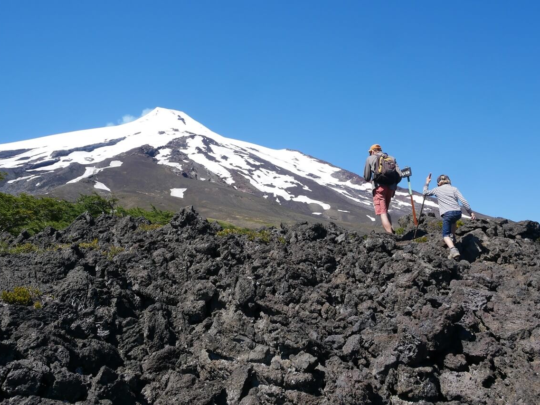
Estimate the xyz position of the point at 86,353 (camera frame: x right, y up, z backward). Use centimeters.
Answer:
(-247, -204, -617)

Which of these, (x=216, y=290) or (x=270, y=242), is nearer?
(x=216, y=290)

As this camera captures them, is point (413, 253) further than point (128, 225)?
No

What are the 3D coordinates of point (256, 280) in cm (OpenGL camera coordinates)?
(-22, -132, -774)

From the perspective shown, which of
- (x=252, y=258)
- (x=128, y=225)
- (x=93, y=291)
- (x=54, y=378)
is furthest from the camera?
(x=128, y=225)

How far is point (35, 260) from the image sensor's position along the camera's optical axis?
26.9ft

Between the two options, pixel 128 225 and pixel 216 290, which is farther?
pixel 128 225

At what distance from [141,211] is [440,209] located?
20693 millimetres

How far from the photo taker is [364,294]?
7.70 m

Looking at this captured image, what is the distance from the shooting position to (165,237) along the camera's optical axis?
9.89 m

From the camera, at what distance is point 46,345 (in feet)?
19.5

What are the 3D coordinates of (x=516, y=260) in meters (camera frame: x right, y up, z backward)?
(4.68, -1.11, -8.79)

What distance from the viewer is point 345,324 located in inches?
279

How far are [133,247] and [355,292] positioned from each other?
182 inches

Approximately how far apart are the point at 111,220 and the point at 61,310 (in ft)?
18.1

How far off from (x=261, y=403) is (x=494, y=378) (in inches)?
121

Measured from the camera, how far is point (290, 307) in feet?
24.3

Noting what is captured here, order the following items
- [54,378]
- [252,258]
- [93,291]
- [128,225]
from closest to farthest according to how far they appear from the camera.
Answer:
1. [54,378]
2. [93,291]
3. [252,258]
4. [128,225]

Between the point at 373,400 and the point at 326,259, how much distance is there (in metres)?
3.17

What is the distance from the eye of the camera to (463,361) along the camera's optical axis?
247 inches

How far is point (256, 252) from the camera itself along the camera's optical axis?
9170 millimetres

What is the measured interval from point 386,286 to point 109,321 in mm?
4551

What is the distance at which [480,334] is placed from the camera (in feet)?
21.8
